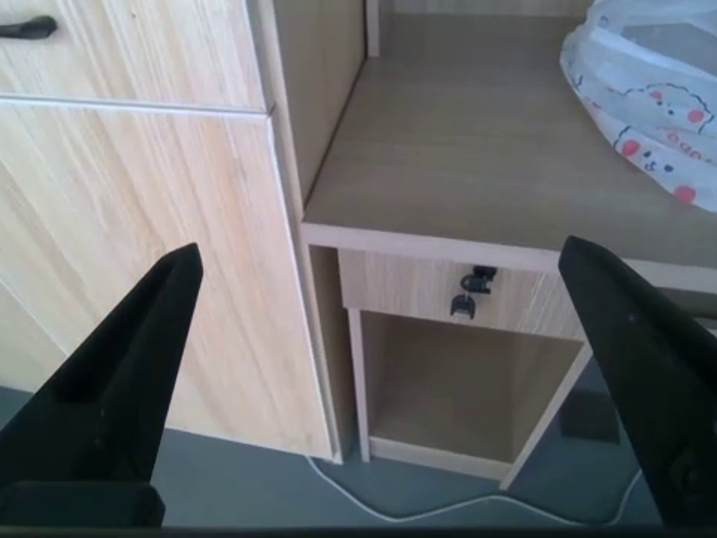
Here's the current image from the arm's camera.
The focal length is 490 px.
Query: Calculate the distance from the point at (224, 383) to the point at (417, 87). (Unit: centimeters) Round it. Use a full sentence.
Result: The estimated distance from the point at (417, 87) to the point at (224, 383) is 51 cm.
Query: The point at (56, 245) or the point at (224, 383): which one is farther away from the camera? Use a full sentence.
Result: Comparing how far the point at (56, 245) and the point at (224, 383) are from the camera, the farther is the point at (224, 383).
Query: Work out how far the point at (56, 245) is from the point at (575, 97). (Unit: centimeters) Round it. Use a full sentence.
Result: The point at (56, 245) and the point at (575, 97) are 63 cm apart.
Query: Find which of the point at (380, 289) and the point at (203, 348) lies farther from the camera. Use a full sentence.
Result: Of the two, the point at (380, 289) and the point at (203, 348), the farther is the point at (203, 348).
